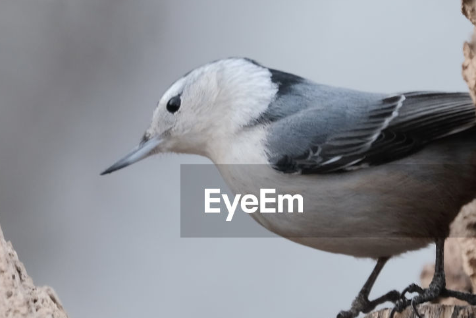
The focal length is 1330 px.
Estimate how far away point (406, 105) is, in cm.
28.3
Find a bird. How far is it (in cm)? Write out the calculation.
Position in the image: (334, 163)
Edges: (162, 98), (459, 210)
Apparent size = sqrt((459 - 162)**2 + (210 - 98)**2) = 317 px
Real size ~ 6.7 cm
Distance from the camera = focal length * real size / apparent size = 1330 * 6.7 / 317 = 28.1 cm
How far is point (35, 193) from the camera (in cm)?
39.0
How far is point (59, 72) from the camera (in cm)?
38.9
